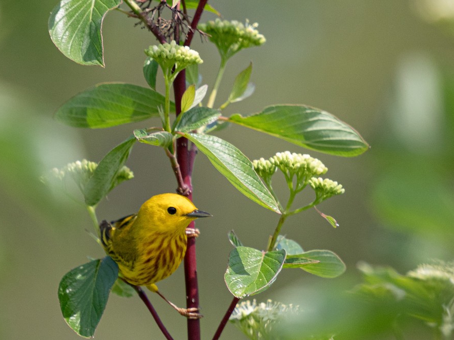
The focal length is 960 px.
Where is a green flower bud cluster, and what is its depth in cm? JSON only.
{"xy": [273, 329], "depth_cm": 35.0}
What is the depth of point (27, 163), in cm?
19.9
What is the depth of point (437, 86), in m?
0.205
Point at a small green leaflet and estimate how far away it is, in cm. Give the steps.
Pixel: (306, 129)
Edges: (231, 115), (368, 145)
Size in pixels = √((368 - 231)² + (145 - 115)²) = 140 px
True size ≈ 5.0 cm
Distance from the camera = focal length × true size / size in pixels = 960 × 5.0 / 140 = 34.3 cm
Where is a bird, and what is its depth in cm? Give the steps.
Pixel: (152, 241)
Edges: (133, 284), (173, 193)
Size in pixels = √((173 - 133)² + (284 - 193)²) = 99 px
True size ≈ 4.8 cm
Distance from the camera = focal length × true size / size in pixels = 960 × 4.8 / 99 = 46.5 cm
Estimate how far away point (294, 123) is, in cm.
34.9
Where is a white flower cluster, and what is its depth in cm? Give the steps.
Pixel: (83, 174)
Edges: (42, 177), (133, 174)
Size in pixels = √((133 - 42)² + (177 - 174)²) = 91 px
True size ≈ 3.6 cm
Distance from the camera = focal length × true size / size in pixels = 960 × 3.6 / 91 = 38.0 cm
